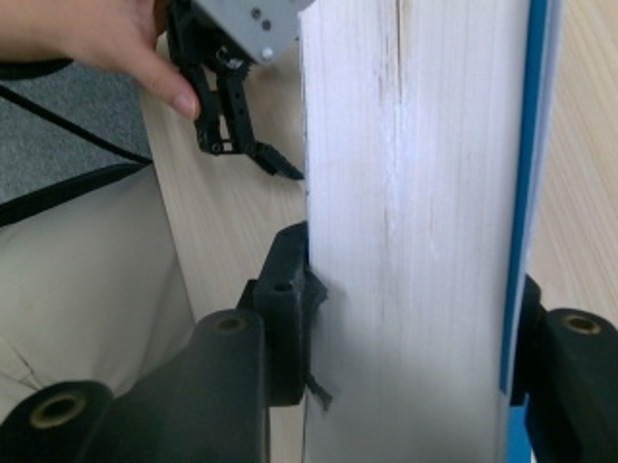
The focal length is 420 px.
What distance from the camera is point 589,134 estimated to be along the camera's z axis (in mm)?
306

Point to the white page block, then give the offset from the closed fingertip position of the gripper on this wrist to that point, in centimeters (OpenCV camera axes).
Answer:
(406, 193), offset (0.0, -1.3, -3.5)

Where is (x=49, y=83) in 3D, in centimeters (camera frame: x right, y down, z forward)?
(-63.4, -36.3, 107.5)

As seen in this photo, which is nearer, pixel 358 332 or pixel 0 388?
pixel 358 332

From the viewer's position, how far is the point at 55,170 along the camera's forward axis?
1.059 m

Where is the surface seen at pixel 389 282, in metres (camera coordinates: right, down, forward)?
(0.015, 0.010, 0.079)

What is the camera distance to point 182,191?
0.327 metres

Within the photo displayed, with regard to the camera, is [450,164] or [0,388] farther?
[0,388]

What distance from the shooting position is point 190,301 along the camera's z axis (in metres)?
0.313

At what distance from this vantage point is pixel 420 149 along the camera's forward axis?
0.074m

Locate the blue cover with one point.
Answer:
(524, 193)

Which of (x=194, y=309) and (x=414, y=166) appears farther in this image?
(x=194, y=309)

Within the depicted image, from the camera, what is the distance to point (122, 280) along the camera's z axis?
39.0 cm

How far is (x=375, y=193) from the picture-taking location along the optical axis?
79 mm

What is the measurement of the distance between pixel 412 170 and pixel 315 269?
28 millimetres

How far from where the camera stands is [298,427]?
28.9 centimetres

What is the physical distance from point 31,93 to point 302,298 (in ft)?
4.107

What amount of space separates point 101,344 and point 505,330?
0.397 m

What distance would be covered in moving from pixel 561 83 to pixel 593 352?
0.328 m
